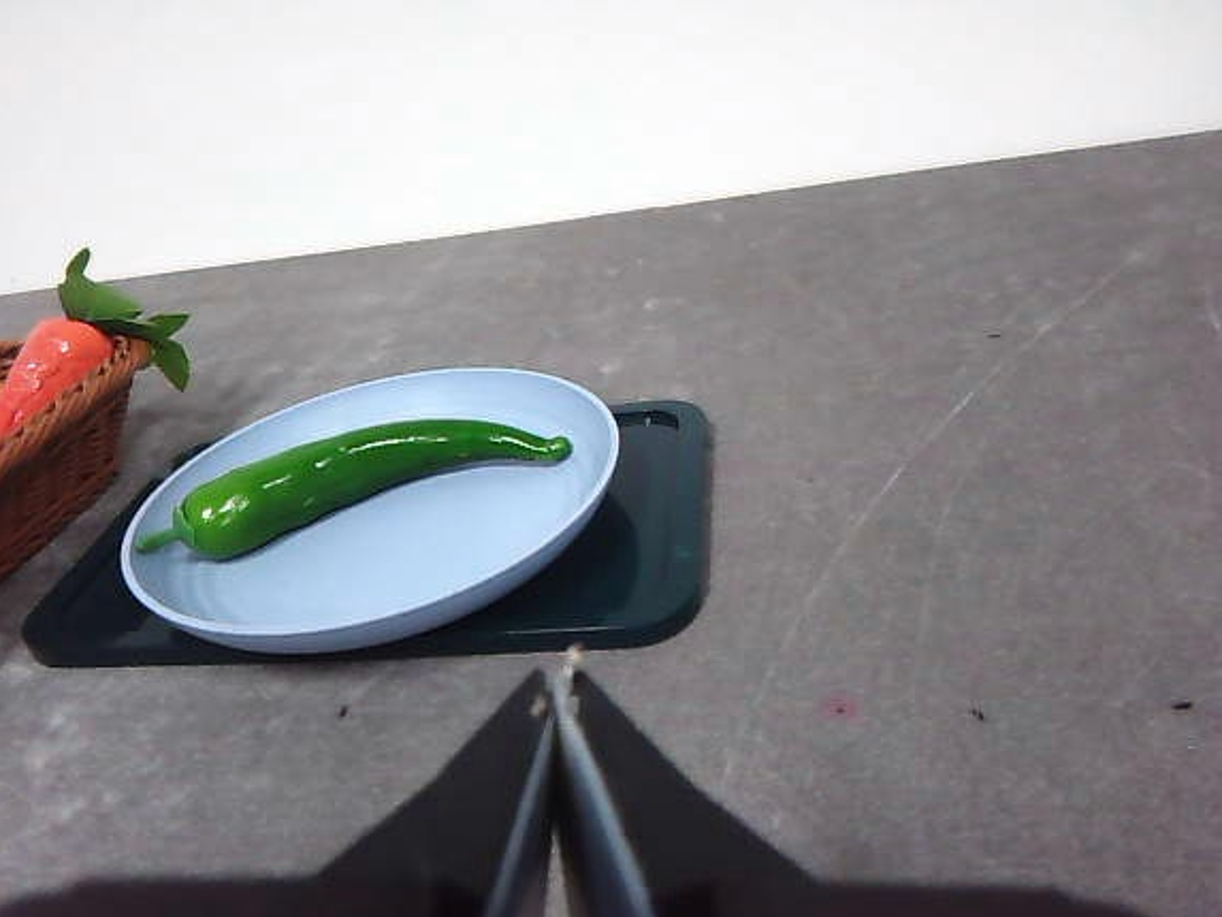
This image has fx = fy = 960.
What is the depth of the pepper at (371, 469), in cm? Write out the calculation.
Actual size ≈ 15.7 cm
Opposite edges: (140, 538), (513, 428)
Apparent size = √((513 − 140)² + (538 − 428)²) = 389 px
Distance from the camera = focal length × actual size / apparent size = 960 × 15.7 / 389 = 38.7 cm
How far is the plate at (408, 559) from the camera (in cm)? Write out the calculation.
Actual size ≈ 19.0 cm
Opposite edges: (134, 593), (617, 432)
Apparent size = √((617 − 134)² + (593 − 432)²) = 509 px
Distance from the camera = focal length × actual size / apparent size = 960 × 19.0 / 509 = 35.8 cm
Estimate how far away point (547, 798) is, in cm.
11.2
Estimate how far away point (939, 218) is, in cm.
59.9
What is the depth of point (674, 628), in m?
0.32
